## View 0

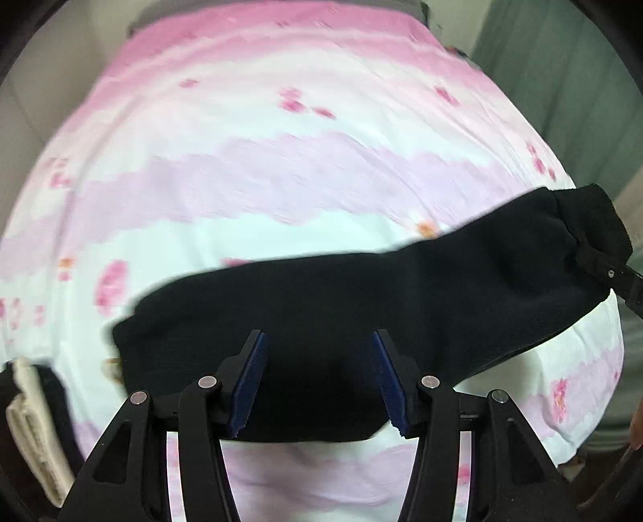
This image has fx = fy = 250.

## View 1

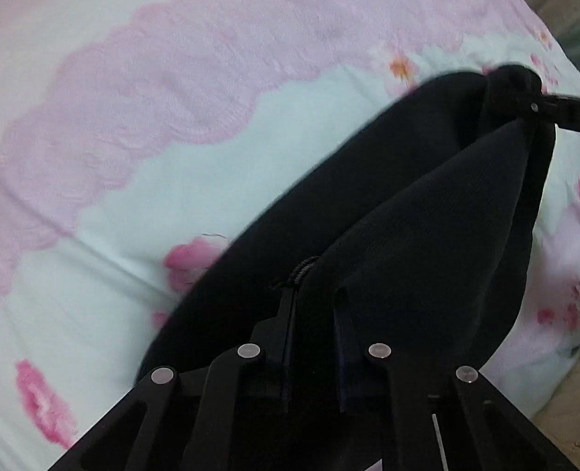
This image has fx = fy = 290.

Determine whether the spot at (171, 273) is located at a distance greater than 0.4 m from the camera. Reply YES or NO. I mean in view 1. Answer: NO.
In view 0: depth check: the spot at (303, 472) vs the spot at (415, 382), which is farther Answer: spot at (303, 472)
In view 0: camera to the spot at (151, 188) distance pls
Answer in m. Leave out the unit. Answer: 0.283
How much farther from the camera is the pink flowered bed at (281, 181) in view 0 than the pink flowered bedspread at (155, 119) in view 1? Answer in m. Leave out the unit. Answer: 0.128
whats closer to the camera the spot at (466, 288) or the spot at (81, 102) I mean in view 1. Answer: spot at (466, 288)
